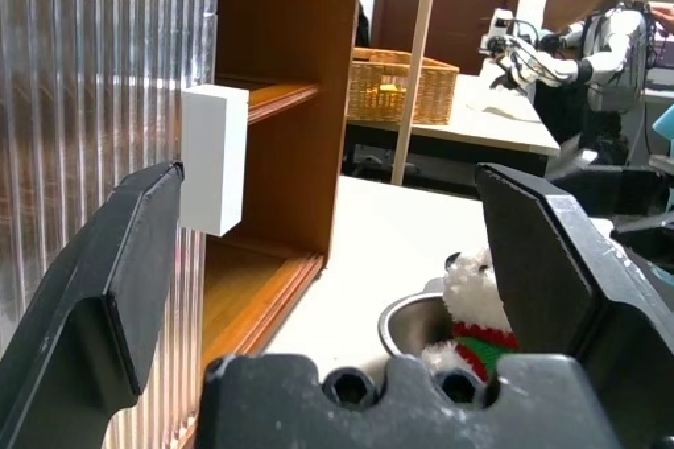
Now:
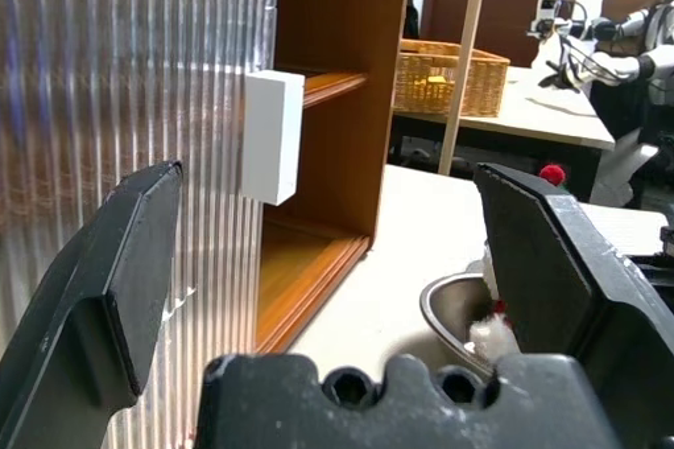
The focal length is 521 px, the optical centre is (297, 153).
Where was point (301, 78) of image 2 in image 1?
[245, 93]
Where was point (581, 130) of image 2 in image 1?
[528, 136]
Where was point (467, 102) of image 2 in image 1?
[418, 110]
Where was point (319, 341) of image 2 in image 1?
hidden
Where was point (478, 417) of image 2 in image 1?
on the gripper
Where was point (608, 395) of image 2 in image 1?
on the gripper
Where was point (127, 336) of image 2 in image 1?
on the gripper
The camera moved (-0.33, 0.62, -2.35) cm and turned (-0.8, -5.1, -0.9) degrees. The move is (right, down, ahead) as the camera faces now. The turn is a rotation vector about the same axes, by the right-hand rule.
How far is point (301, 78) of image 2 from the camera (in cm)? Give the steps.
In image 1: (245, 93)
Lens distortion: small
Corrected for the turn = (245, 93) rotated by (0.8, 5.1, 0.9) degrees = (292, 85)
Parallax in x = 292 - 301 = -9 px, too small to triangulate
Depth ≈ 22.3 cm
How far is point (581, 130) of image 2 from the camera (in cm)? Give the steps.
In image 1: (528, 136)
Lens distortion: small
Corrected for the turn = (528, 136) rotated by (0.8, 5.1, 0.9) degrees = (586, 132)
Parallax in x = 586 - 581 = 5 px, too small to triangulate
Depth ≈ 104.6 cm
